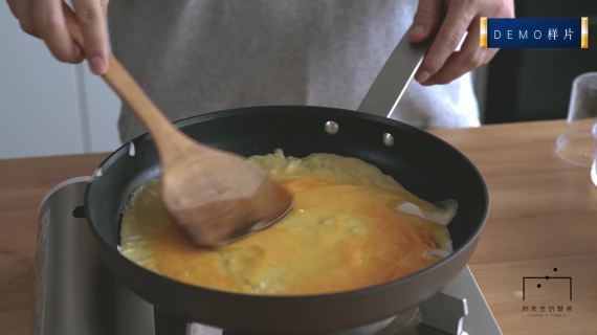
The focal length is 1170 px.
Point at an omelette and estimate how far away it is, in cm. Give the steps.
Location: (308, 238)
Edges: (119, 247), (452, 216)
Size in the image = √((452 − 119)² + (247 − 216)²) = 334 px
Physical size ≈ 23.5 cm
Distance = focal length × physical size / size in the image = 1170 × 23.5 / 334 = 82.3 cm
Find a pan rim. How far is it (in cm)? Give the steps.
Location: (299, 296)
Edges: (85, 202), (487, 211)
Size in the image = √((487 − 85)² + (211 − 202)²) = 402 px
Physical size ≈ 25.0 cm
Distance = focal length × physical size / size in the image = 1170 × 25.0 / 402 = 72.8 cm
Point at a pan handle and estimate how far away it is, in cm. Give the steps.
Location: (394, 77)
Edges: (371, 113), (427, 39)
Size in the image = √((427 − 371)² + (113 − 39)²) = 93 px
Physical size ≈ 7.3 cm
Distance = focal length × physical size / size in the image = 1170 × 7.3 / 93 = 91.8 cm
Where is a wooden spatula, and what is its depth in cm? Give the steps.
Location: (199, 172)
Edges: (63, 4), (256, 230)
Size in the image = √((256 − 63)² + (230 − 4)²) = 297 px
Physical size ≈ 21.4 cm
Distance = focal length × physical size / size in the image = 1170 × 21.4 / 297 = 84.3 cm
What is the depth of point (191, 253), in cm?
81.0
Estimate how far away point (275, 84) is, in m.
1.140
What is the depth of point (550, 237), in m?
0.942
